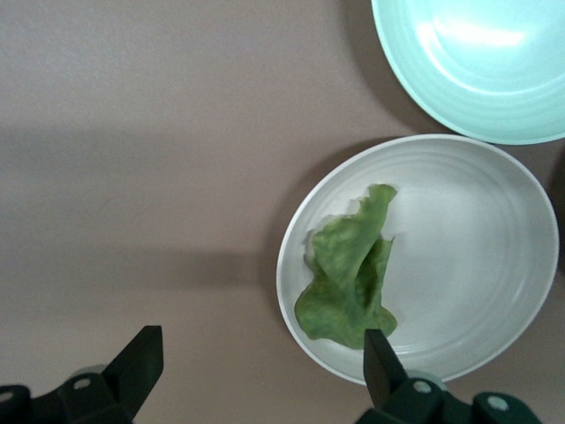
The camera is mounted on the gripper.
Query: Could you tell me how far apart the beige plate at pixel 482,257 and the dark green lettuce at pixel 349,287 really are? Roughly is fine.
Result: About 0.12 m
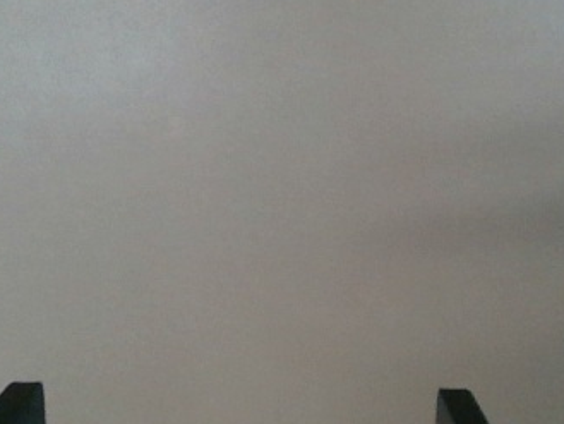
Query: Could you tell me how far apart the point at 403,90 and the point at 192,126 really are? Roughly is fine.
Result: About 0.20 m
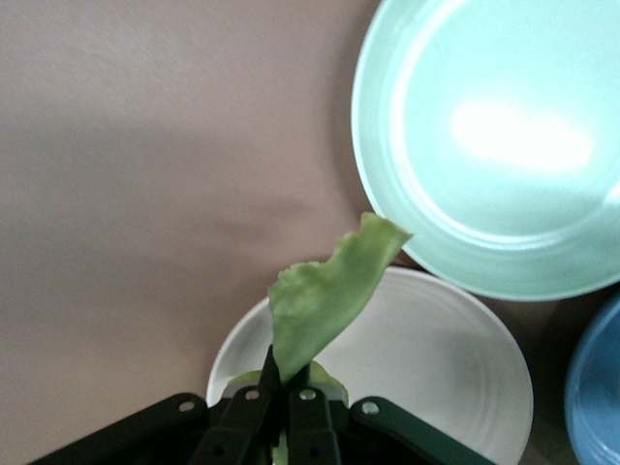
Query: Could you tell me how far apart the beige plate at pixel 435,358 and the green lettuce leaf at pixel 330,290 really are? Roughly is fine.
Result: About 0.14 m
